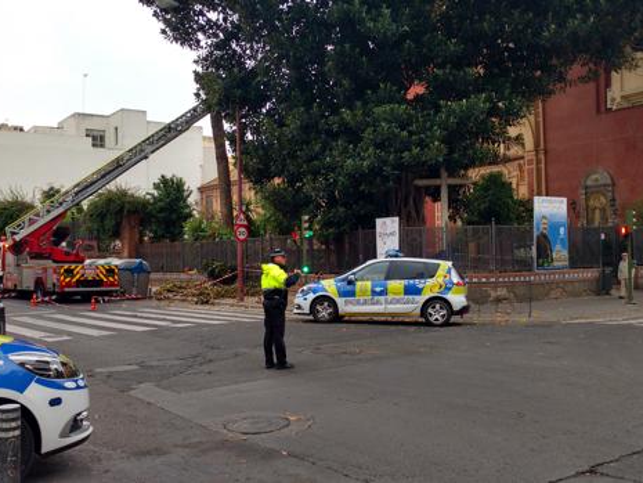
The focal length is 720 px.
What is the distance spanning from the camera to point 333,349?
12.4 meters

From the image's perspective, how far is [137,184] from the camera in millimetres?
73753

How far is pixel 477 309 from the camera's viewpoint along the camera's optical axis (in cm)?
2059

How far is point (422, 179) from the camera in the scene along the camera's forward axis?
2404 cm

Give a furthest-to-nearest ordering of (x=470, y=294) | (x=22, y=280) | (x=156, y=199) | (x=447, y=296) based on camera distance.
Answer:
(x=156, y=199) > (x=22, y=280) > (x=470, y=294) > (x=447, y=296)

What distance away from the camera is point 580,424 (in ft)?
22.9

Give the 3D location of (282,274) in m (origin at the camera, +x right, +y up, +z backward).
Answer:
(-0.57, -0.48, -10.57)

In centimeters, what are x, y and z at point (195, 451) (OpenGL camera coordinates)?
(-109, -182, -623)

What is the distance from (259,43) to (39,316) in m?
11.4

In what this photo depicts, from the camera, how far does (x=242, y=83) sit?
25160mm

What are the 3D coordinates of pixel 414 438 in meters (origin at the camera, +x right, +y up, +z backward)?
(0.83, -1.75, -6.51)

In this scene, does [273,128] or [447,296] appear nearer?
[447,296]

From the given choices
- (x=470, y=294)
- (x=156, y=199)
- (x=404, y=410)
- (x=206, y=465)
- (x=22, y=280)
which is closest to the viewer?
(x=206, y=465)

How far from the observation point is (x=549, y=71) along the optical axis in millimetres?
24346

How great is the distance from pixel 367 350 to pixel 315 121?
1271 cm

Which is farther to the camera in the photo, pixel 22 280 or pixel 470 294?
pixel 22 280

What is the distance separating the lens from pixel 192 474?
558 cm

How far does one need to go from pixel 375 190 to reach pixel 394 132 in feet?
7.05

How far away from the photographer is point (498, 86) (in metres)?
23.1

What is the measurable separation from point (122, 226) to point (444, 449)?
35496mm

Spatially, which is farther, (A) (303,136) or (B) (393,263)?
(A) (303,136)

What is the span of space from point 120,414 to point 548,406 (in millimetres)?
4573

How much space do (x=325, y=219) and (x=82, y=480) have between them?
62.8 ft
